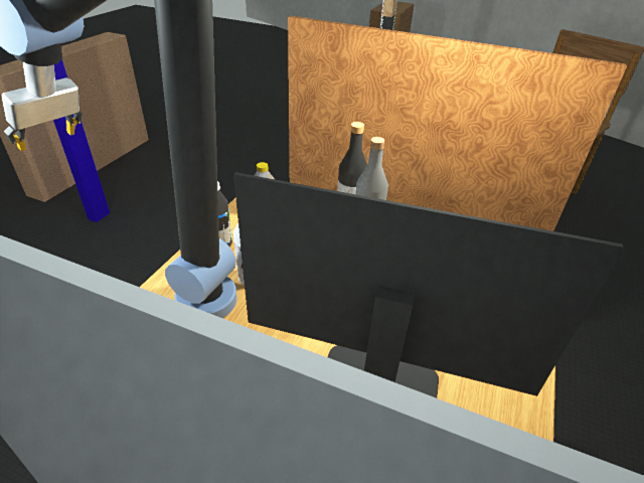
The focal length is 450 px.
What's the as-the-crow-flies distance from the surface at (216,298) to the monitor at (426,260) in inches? Roughly 20.5 inches.
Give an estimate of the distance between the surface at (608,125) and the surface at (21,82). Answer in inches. Roughly 118.4 inches.
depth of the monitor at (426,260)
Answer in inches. Roughly 25.0 inches.
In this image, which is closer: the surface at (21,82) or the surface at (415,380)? The surface at (415,380).
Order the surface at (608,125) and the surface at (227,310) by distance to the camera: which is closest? The surface at (227,310).
